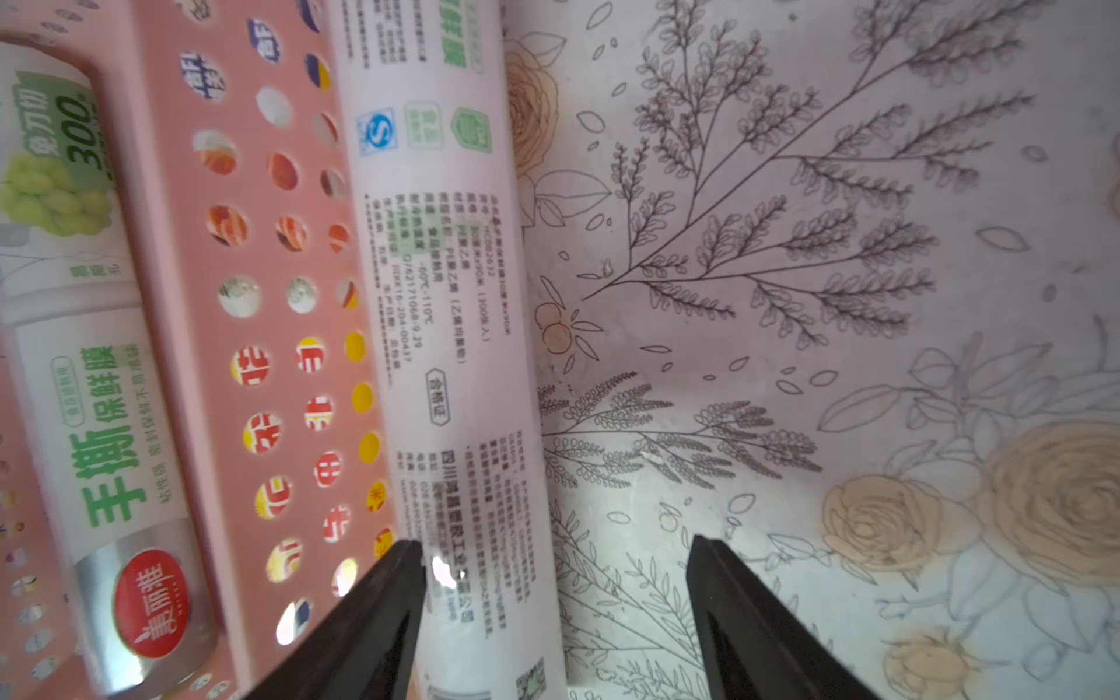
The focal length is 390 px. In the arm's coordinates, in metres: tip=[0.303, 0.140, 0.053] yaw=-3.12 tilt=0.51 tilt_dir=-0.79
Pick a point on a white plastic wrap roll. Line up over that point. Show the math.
White plastic wrap roll: pixel (417, 54)
Going straight down, the gripper lands at: (602, 486)
Error right in the picture: about -0.037 m
Error up in the picture: about 0.116 m
Picture right, in the arm's axes = (cos(yaw), sin(yaw)) = (cos(-3.12), sin(-3.12)) = (-1.000, -0.022)
Picture up, in the arm's axes = (-sin(yaw), cos(yaw)) = (0.022, -1.000)
Move = error right * picture right + error up * picture up = -0.037 * (-1.000, -0.022) + 0.116 * (0.022, -1.000) = (0.040, -0.115) m
New position = tip + move = (0.303, 0.140) + (0.040, -0.115) = (0.343, 0.025) m
Length of the move = sqrt(0.040^2 + (-0.115)^2) = 0.122 m
Already lined up (within 0.02 m)? 0.122 >= 0.02, so no
